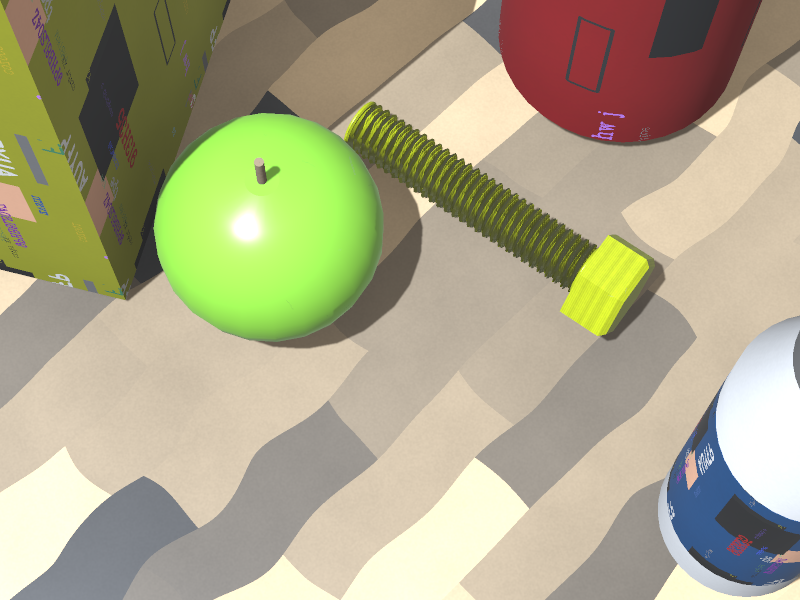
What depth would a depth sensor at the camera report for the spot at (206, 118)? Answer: approx. 461 mm
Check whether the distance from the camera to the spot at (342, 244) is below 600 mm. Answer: yep
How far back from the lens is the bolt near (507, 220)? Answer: approx. 428 mm
